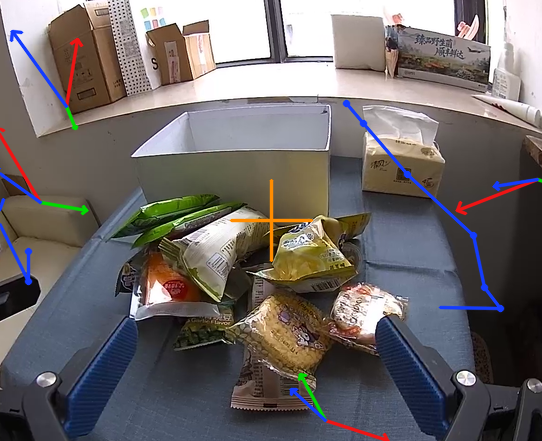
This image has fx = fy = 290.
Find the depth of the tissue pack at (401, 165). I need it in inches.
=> 16.5 inches
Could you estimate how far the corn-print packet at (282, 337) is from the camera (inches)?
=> 8.8 inches
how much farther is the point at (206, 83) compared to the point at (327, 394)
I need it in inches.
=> 20.7 inches
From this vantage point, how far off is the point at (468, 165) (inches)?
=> 19.8 inches
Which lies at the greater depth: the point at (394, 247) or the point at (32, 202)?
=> The point at (32, 202)
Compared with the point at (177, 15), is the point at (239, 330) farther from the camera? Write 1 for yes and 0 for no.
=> 0
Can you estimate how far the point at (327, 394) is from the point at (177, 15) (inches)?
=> 50.0 inches
